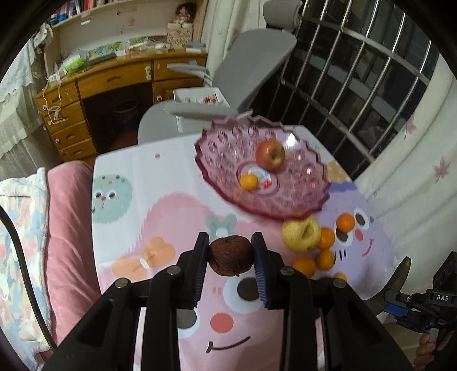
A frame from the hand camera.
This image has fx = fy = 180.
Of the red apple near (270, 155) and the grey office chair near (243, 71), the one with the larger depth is the grey office chair.
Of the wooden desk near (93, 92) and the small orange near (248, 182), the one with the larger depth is the wooden desk.
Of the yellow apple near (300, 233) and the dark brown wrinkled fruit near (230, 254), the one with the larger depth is the yellow apple.
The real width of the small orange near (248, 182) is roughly 3.7 centimeters.
